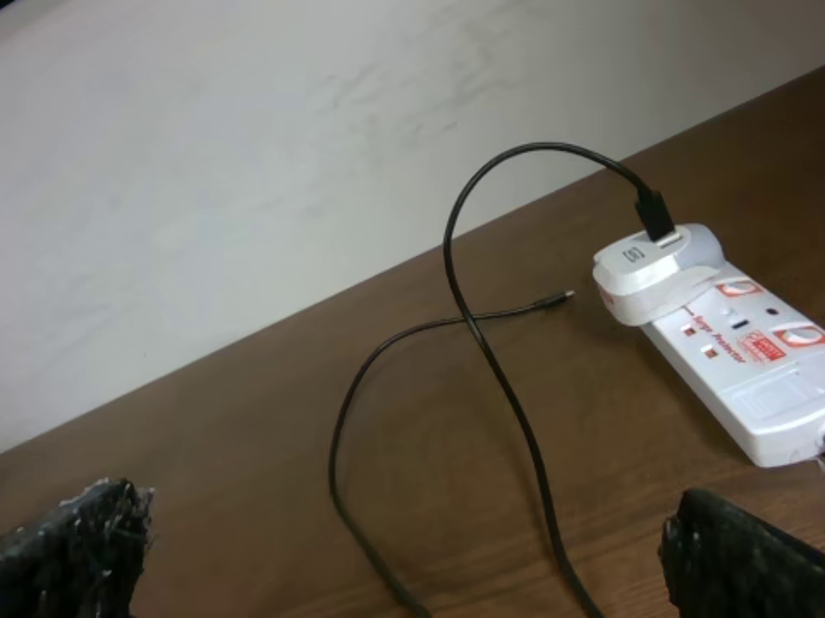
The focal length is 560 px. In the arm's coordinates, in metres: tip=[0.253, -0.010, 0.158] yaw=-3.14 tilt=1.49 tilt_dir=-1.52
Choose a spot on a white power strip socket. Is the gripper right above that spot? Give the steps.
White power strip socket: at (784, 385)
Spot straight below the gripper: below the image
Error right in the image ≈ 0.119 m
Error up in the image ≈ 0.140 m
Image right, in the arm's axes = (cos(yaw), sin(yaw)) = (cos(-3.14), sin(-3.14)) = (-1.000, -0.002)
Image up, in the arm's axes = (-sin(yaw), cos(yaw)) = (0.002, -1.000)
Move = error right × image right + error up × image up = 0.119 × (-1.000, -0.002) + 0.140 × (0.002, -1.000) = (-0.119, -0.140) m
Goal = tip + move = (0.253, -0.010) + (-0.119, -0.140) = (0.134, -0.150) m
Length of the move = √((-0.119)² + (-0.140)²) = 0.184 m
Lined up (within 0.02 m)? 0.184 ≥ 0.02, so no
